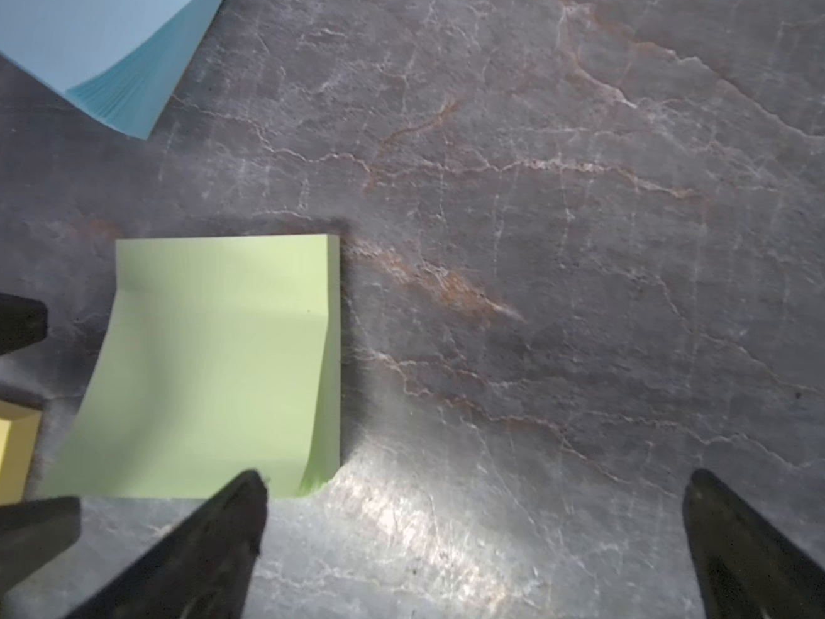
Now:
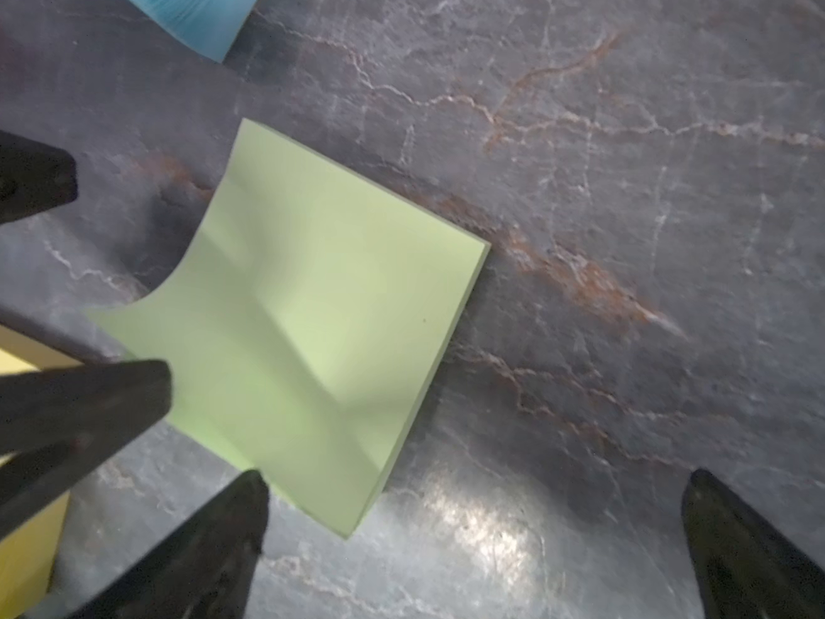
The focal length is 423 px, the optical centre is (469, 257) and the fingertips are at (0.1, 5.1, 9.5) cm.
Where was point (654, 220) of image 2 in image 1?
[494, 235]
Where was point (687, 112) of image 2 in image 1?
[509, 154]
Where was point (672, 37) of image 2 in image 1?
[494, 101]
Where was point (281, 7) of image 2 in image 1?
[195, 93]
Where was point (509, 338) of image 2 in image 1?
[394, 338]
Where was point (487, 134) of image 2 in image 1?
[365, 181]
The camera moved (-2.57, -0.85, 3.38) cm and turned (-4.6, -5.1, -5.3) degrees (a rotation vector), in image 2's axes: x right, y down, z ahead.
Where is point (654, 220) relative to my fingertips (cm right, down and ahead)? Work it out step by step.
In image 1: (494, 235)
Lens distortion: small
Corrected for the turn = (494, 235) rotated by (4.6, 5.1, 5.3) degrees = (536, 205)
Shift in x = 536 - 654 = -118 px
Pixels from centre = 536 - 469 = 67 px
Depth = (focal length * move right - pixels from centre * move ahead) / shift = (423 * (-2.57) - 67 * 3.38) / (-118) = (-1087.11 - 226.46) / (-118) = -1313.57 / (-118) = 11.1 cm
Right of the camera = (x - centre x) * depth / focal length = (654 - 469) * 11.1 / 423 = 4.9 cm
Down from the camera = (y - centre y) * depth / focal length = (220 - 257) * 11.1 / 423 = -1.0 cm
Offset = (right, down, depth) - fingertips = (4.9, -1.0, 11.1) - (0.1, 5.1, 9.5) = (4.8, -6.1, 1.6) cm
Is that point where the fingertips would close? no
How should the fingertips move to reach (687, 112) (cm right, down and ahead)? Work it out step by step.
In image 1: (509, 154)
Lens distortion: small
Corrected for the turn = (509, 154) rotated by (4.6, 5.1, 5.3) degrees = (560, 122)
Shift in x = 560 - 687 = -127 px
Pixels from centre = 560 - 469 = 91 px
Depth = (focal length * move right - pixels from centre * move ahead) / shift = (423 * (-2.57) - 91 * 3.38) / (-127) = (-1087.11 - 307.58) / (-127) = -1394.69 / (-127) = 11.0 cm
Right of the camera: about 5.7 cm
Down from the camera: about -3.5 cm
Offset = (right, down, depth) - fingertips = (5.7, -3.5, 11.0) - (0.1, 5.1, 9.5) = (5.6, -8.6, 1.5) cm
Is that point where the fingertips would close? no
